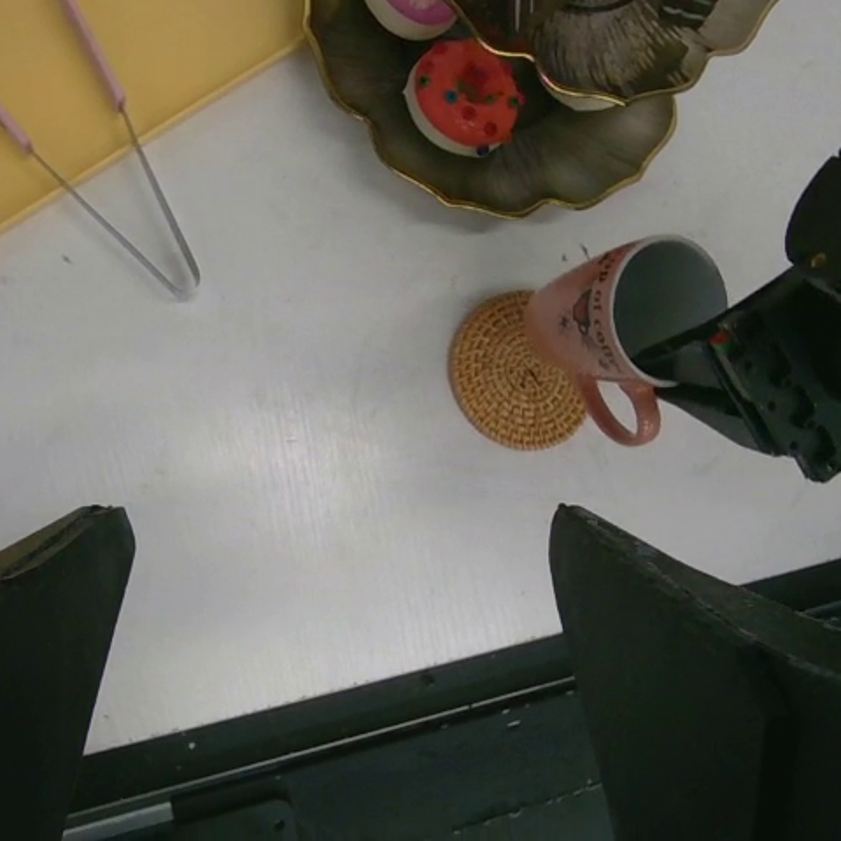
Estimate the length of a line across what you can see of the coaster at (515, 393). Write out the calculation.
Real size ~ 9.5 cm
Opposite edges: (476, 309), (541, 447)
Size in the image = sqrt((541 - 476)**2 + (447 - 309)**2) = 153 px
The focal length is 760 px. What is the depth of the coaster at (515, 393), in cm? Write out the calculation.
Distance from the camera = focal length * real size / size in the image = 760 * 9.5 / 153 = 47.2 cm
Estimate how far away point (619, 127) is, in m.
0.47
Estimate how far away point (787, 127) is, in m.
0.53
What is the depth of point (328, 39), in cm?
43.4
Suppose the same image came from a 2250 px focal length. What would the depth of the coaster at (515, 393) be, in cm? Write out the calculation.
Distance from the camera = focal length * real size / size in the image = 2250 * 9.5 / 153 = 139.7 cm
